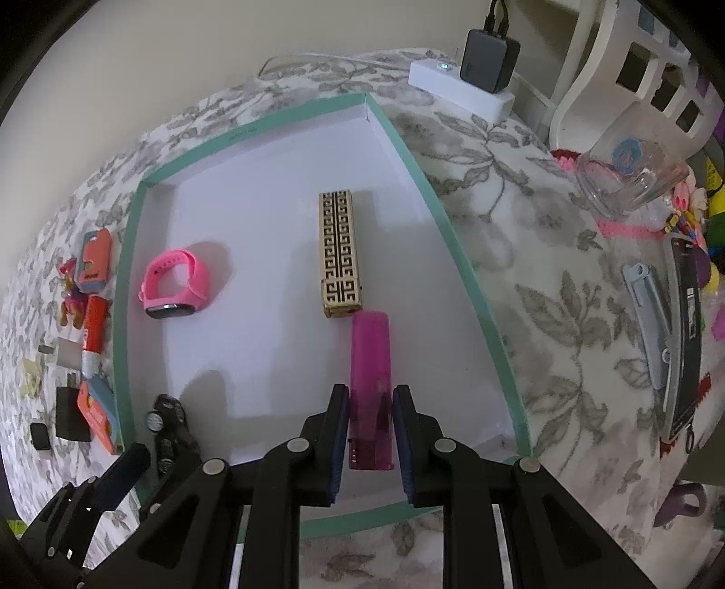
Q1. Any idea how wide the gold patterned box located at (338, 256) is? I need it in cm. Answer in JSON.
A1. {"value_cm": 2.0}

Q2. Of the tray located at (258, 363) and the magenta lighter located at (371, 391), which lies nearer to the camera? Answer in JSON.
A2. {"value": "magenta lighter"}

